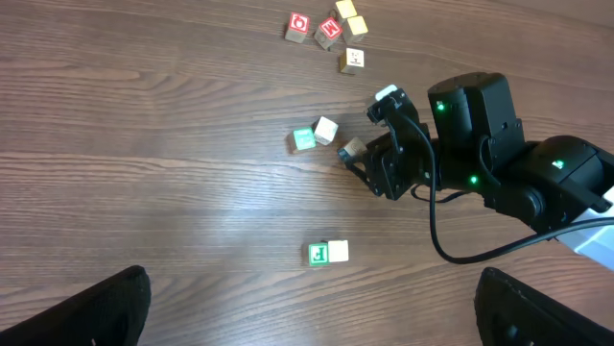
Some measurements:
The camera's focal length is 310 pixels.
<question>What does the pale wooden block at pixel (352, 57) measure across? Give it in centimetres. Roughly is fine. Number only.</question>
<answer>4</answer>
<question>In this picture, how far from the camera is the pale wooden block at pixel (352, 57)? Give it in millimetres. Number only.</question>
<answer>507</answer>
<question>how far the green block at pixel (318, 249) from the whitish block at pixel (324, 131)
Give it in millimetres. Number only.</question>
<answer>175</answer>
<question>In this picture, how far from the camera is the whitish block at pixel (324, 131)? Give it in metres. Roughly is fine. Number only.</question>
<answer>0.47</answer>
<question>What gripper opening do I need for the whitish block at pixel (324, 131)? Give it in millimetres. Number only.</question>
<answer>35</answer>
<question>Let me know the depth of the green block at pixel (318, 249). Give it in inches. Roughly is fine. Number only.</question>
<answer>18</answer>
